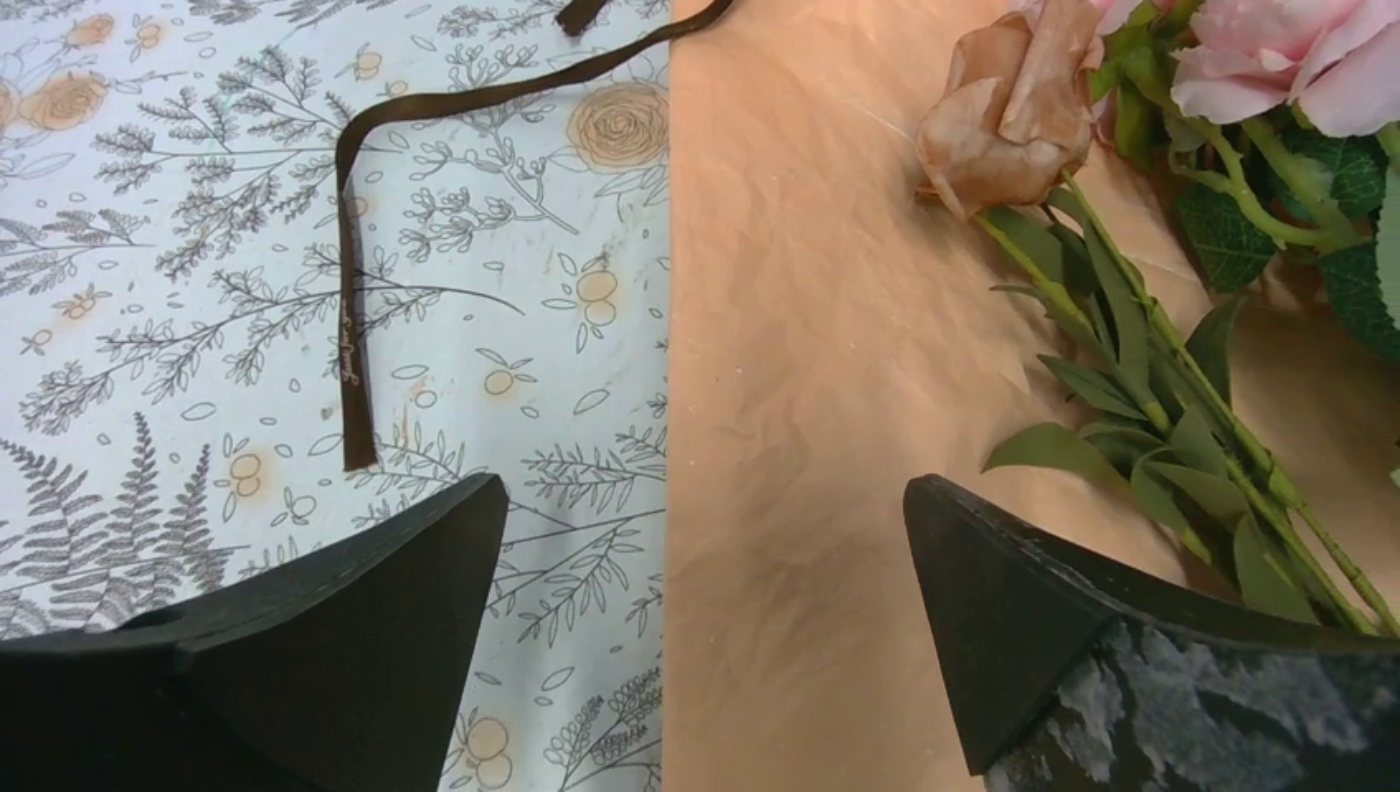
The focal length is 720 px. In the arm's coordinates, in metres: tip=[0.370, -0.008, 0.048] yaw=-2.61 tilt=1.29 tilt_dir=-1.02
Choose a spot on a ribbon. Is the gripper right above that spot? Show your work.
Ribbon: at (347, 330)
Going straight down, the gripper lands at: (714, 527)
Gap right in the picture ≈ -0.116 m
Gap up in the picture ≈ 0.068 m
Picture right, in the arm's axes = (cos(yaw), sin(yaw)) = (cos(-2.61), sin(-2.61)) = (-0.862, -0.507)
Picture up, in the arm's axes = (-sin(yaw), cos(yaw)) = (0.507, -0.862)
Move = gap right × picture right + gap up × picture up = -0.116 × (-0.862, -0.507) + 0.068 × (0.507, -0.862) = (0.134, 0.000) m
Target = tip + move = (0.370, -0.008) + (0.134, 0.000) = (0.504, -0.008) m
Length of the move = √(0.134² + 0.000²) = 0.134 m
Lined up (within 0.02 m)? 0.134 ≥ 0.02, so no
